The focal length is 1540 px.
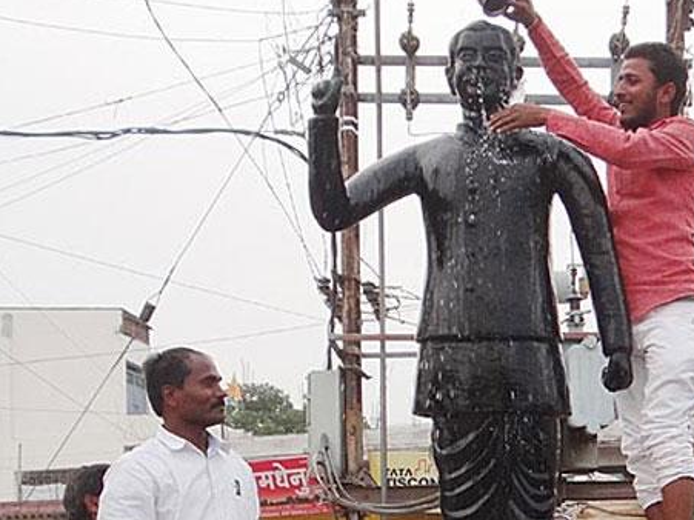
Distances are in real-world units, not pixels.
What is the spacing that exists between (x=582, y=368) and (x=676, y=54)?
6.67m

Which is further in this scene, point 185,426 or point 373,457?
point 373,457

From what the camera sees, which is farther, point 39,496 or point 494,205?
point 39,496

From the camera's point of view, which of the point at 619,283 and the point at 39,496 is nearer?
the point at 619,283

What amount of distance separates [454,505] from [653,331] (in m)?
0.73

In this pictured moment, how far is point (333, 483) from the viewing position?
44.4 feet

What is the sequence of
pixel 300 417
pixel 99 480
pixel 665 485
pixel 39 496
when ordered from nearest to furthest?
pixel 665 485
pixel 99 480
pixel 39 496
pixel 300 417

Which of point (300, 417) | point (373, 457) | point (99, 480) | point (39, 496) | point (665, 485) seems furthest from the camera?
point (300, 417)

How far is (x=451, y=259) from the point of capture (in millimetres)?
4327

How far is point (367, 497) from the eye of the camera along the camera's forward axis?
14070 mm

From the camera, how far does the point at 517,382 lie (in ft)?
13.7

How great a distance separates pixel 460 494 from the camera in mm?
4230

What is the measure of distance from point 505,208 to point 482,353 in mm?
423

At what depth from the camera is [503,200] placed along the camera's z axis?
14.2 ft

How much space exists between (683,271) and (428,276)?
2.41ft

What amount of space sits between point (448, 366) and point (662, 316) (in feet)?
1.97

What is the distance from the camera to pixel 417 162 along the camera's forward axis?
4.47 metres

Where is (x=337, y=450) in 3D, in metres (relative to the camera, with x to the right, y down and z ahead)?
(-0.08, 1.71, 13.87)

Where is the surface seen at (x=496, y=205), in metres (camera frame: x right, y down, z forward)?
(0.42, -0.15, 4.32)

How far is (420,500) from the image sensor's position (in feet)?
42.6

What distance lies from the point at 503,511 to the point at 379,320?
8.44 metres

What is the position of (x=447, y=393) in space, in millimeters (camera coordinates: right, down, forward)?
(275, 366, 4223)

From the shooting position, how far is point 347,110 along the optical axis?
1314 cm
